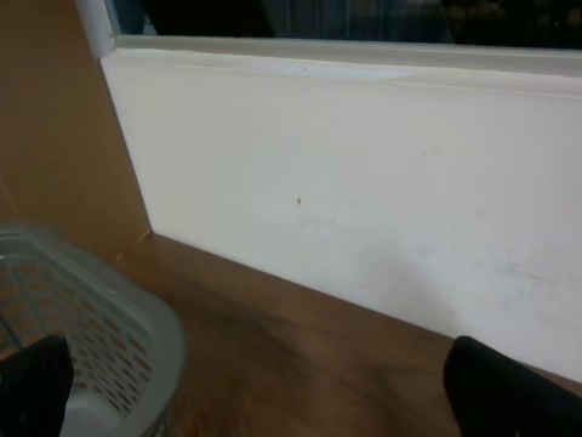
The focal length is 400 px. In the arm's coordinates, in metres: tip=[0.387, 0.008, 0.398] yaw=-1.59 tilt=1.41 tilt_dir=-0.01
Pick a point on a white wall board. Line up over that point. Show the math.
White wall board: at (423, 188)
Where the gripper would land: below the image
Gap right in the image ≈ 0.189 m
Gap up in the image ≈ 0.342 m
Image right, in the arm's axes = (cos(yaw), sin(yaw)) = (cos(-1.59), sin(-1.59)) = (-0.019, -1.000)
Image up, in the arm's axes = (-sin(yaw), cos(yaw)) = (1.000, -0.019)
Move = gap right * image right + gap up * image up = 0.189 * (-0.019, -1.000) + 0.342 * (1.000, -0.019) = (0.338, -0.195) m
Target = tip + move = (0.387, 0.008) + (0.338, -0.195) = (0.725, -0.187) m
Length of the move = sqrt(0.338^2 + (-0.195)^2) = 0.390 m
Lined up to begin with (within 0.02 m)? 0.390 >= 0.02, so no
